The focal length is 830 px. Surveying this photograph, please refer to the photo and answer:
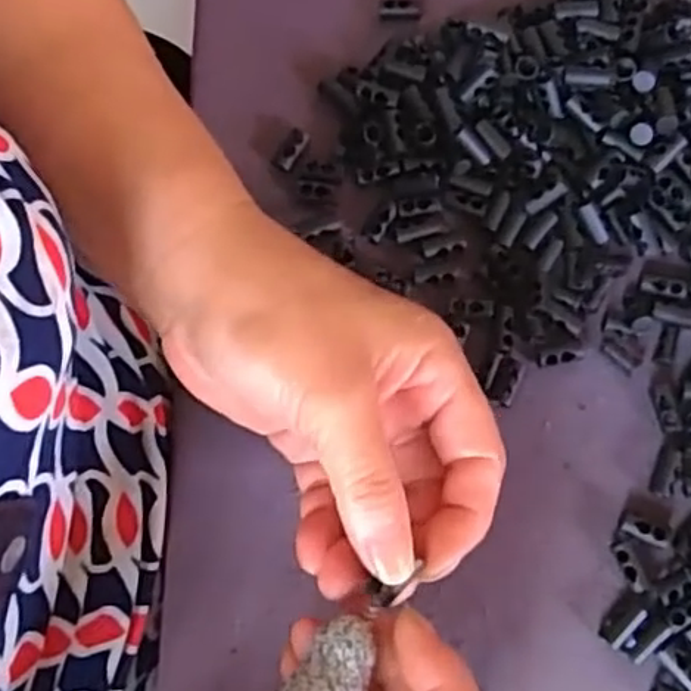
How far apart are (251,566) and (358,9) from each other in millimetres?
235

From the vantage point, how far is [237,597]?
32.3 centimetres

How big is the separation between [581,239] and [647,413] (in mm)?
73

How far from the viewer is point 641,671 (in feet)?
0.987

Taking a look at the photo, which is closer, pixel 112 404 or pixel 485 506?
pixel 485 506

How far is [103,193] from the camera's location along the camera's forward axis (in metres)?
0.266

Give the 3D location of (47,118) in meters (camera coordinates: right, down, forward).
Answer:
(-0.095, -0.073, 0.269)

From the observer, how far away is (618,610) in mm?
307

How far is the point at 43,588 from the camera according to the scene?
27.3cm

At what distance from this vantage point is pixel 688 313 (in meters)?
0.321

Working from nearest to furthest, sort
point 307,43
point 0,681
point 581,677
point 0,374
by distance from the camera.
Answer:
point 0,374, point 0,681, point 581,677, point 307,43

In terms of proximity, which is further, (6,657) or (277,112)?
(277,112)

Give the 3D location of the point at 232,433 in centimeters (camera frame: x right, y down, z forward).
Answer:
(-4.3, 3.4, 33.1)

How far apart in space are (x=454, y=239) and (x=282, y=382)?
0.393ft

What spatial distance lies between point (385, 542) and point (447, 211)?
5.74 inches

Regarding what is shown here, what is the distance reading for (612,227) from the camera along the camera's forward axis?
1.086 feet

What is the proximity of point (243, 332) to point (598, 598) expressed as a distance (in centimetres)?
17.0

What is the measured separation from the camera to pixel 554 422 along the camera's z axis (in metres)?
0.324

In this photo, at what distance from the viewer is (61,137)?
0.268 meters

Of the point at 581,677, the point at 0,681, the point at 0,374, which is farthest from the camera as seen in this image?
the point at 581,677

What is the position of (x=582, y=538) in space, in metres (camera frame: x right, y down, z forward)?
(0.090, 0.072, 0.316)

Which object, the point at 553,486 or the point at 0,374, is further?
the point at 553,486

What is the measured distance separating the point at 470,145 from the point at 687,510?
16.3 centimetres
